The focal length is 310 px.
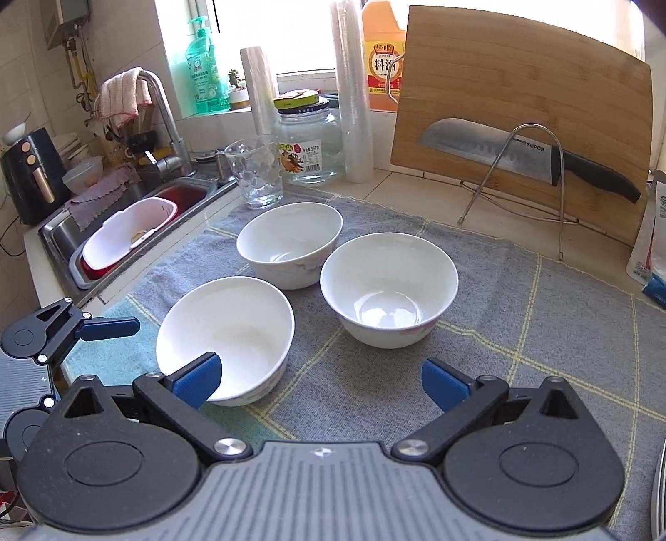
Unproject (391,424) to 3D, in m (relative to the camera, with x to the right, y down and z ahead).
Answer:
(0.051, 0.102, 0.205)

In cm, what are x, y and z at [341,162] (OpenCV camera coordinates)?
(3.3, -20.4, 48.7)

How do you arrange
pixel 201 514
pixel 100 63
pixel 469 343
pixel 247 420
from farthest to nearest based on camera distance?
pixel 100 63, pixel 469 343, pixel 247 420, pixel 201 514

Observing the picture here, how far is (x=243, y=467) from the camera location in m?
0.048

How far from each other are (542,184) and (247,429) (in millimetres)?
401

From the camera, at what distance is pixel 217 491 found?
4.0 cm

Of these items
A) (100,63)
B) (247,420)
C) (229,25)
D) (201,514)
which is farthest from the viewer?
(100,63)

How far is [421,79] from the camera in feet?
1.075

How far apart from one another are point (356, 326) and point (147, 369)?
0.205 metres

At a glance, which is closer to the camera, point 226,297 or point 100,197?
point 226,297

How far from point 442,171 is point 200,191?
1.485 feet

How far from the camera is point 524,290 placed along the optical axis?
0.276m

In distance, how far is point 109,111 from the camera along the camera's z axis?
1.613ft

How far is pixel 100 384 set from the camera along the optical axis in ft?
0.239

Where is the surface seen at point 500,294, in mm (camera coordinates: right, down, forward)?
(179, 10, 276)

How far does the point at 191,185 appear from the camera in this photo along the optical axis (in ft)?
1.974

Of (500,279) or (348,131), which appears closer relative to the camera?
(500,279)

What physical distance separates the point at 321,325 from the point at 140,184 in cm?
91.1

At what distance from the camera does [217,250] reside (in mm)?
388

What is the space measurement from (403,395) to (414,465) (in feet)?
0.617

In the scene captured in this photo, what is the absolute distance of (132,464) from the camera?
0.042 metres

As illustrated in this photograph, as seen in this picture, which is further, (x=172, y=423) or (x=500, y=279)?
(x=500, y=279)

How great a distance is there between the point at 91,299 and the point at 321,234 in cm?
34.7
